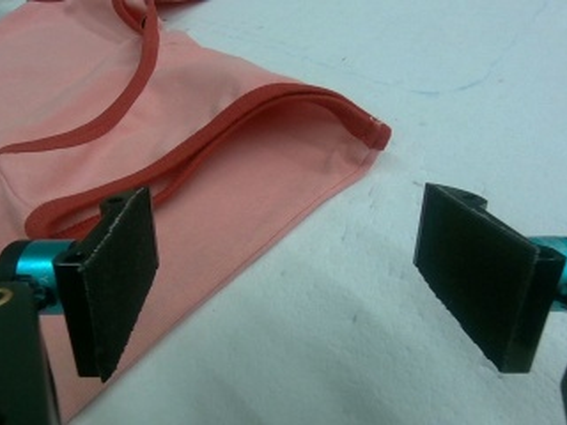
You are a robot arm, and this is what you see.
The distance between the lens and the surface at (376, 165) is 0.18 meters.
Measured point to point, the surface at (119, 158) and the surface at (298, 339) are 0.12 meters apart.
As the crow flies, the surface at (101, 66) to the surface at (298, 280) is 0.21 meters.
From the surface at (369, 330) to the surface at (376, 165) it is 0.08 meters.
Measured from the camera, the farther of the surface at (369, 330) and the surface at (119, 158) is the surface at (119, 158).
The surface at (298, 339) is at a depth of 0.12 meters.
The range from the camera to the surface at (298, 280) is 0.14 meters.
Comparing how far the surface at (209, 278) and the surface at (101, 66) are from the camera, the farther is the surface at (101, 66).
